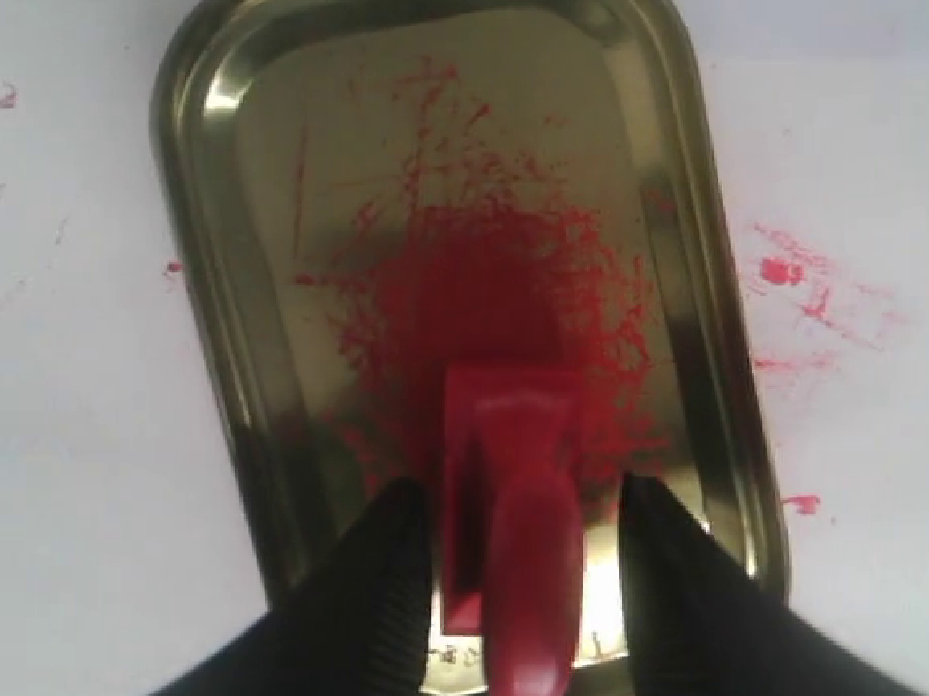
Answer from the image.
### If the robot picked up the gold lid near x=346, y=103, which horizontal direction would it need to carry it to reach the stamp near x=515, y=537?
right

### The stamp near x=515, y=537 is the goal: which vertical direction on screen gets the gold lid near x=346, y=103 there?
down

